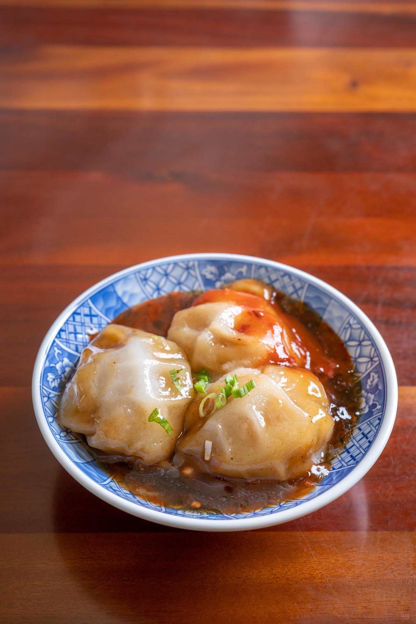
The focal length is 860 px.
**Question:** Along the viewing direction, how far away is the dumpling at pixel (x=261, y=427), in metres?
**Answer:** 0.351 metres

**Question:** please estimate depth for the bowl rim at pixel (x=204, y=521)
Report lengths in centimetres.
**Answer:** 32.5 centimetres

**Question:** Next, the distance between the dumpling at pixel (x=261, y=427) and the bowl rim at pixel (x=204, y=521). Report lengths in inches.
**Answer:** 1.9 inches

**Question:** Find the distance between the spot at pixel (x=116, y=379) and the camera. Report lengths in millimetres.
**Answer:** 369 millimetres

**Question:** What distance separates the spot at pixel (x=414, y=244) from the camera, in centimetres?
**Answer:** 51.7 centimetres

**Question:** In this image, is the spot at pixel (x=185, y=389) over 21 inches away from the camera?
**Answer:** No

